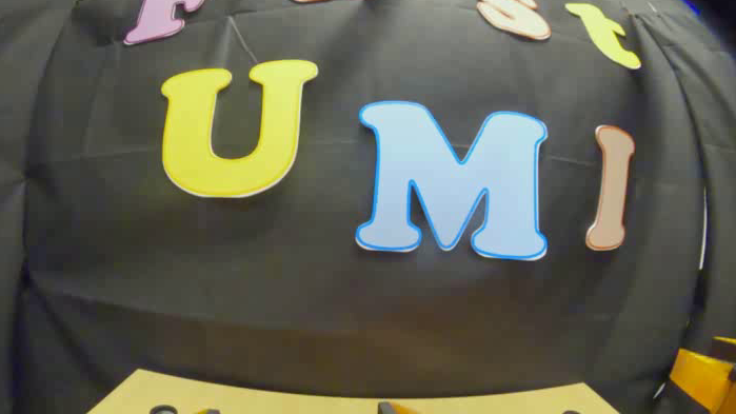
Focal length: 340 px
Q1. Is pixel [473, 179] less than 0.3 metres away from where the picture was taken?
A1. nope

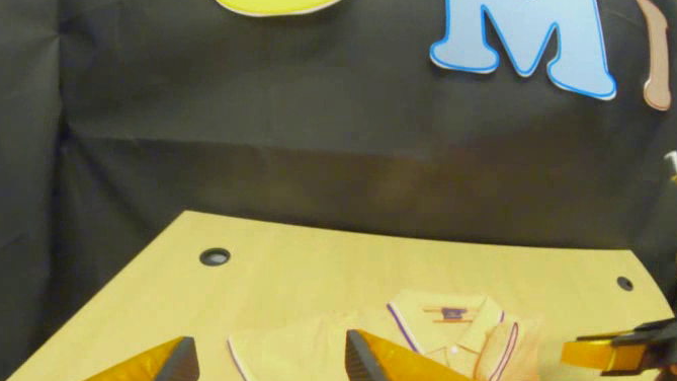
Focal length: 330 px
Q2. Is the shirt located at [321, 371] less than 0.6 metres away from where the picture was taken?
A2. yep

